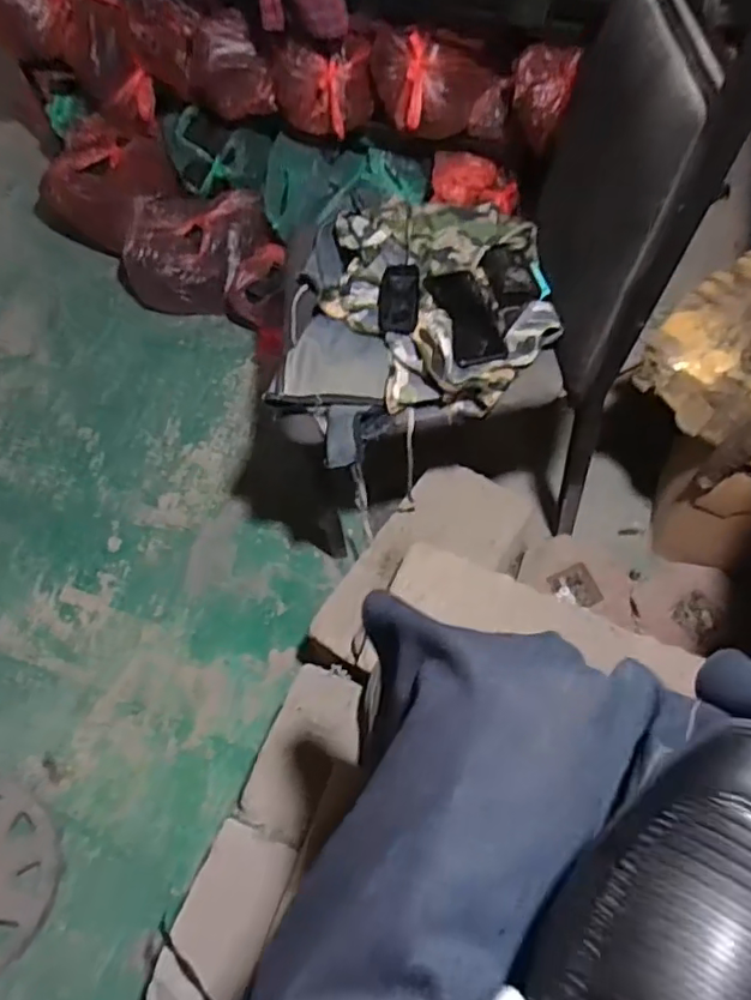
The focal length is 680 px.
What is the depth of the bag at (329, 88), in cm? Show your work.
Edges: (344, 43), (344, 139)
Real size ≈ 19.6 cm
Apparent size = 139 − 43 = 96 px
Depth = focal length × real size / apparent size = 680 × 19.6 / 96 = 138.8 cm
